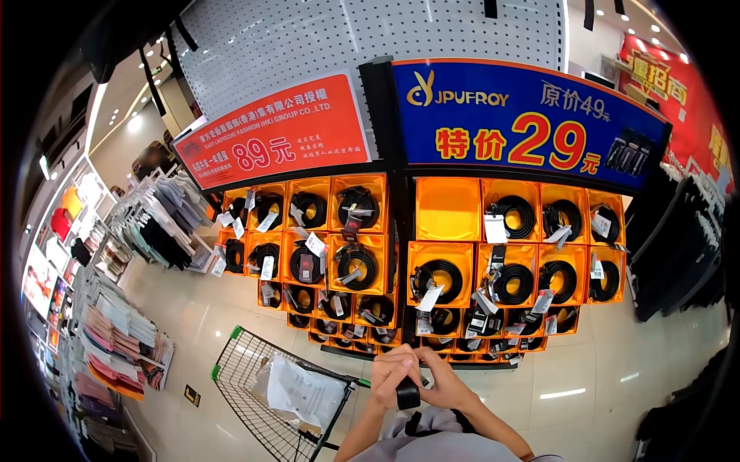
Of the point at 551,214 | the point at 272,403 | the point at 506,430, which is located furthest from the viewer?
the point at 272,403

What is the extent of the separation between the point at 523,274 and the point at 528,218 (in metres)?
0.13

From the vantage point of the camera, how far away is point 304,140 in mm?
452

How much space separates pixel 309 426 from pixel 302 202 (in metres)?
1.13

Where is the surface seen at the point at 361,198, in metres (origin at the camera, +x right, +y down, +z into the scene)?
(-0.049, -0.117, 0.571)

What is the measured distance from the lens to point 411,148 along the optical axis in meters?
0.41

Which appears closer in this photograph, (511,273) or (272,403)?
(511,273)

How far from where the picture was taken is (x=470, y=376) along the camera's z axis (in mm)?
1332

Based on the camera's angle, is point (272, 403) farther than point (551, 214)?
Yes

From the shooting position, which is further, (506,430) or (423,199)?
(423,199)

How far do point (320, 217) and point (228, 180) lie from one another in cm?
32.0

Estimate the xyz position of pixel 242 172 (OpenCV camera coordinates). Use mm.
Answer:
(-381, -204, 545)

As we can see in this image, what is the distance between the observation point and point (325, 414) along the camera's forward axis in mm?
898

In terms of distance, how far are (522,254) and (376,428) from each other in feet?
1.62

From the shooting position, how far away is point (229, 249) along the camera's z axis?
0.70 m

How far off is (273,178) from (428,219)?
0.43 m

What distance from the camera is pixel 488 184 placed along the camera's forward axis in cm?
49.8

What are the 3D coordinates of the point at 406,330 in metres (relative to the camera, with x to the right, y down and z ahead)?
(0.140, 0.467, 1.244)

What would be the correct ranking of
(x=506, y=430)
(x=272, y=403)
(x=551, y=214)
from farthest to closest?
(x=272, y=403), (x=551, y=214), (x=506, y=430)

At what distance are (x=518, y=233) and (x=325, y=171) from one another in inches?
18.92

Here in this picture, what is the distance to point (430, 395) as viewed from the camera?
1.087 feet

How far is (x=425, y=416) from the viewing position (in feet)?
1.64

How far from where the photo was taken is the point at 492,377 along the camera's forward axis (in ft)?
4.31
